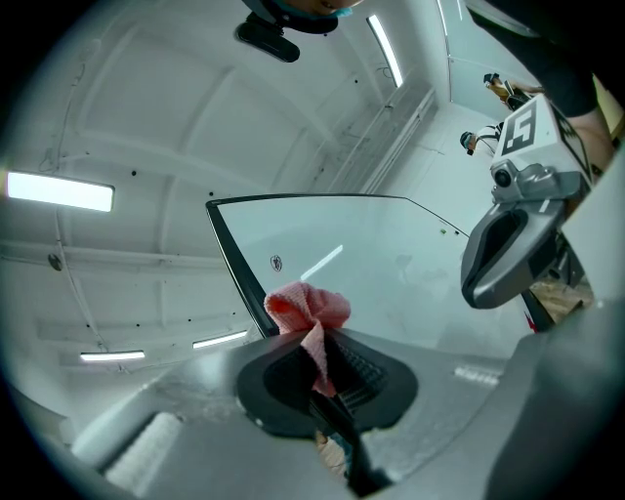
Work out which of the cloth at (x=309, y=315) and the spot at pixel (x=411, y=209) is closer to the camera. the cloth at (x=309, y=315)
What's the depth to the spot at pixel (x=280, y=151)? 199 cm
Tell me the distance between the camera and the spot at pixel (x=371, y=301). 15 cm
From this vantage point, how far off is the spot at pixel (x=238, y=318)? 325 cm
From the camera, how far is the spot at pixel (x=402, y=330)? 14 cm
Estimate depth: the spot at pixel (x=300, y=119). 180 cm
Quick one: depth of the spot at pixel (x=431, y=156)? 208 cm
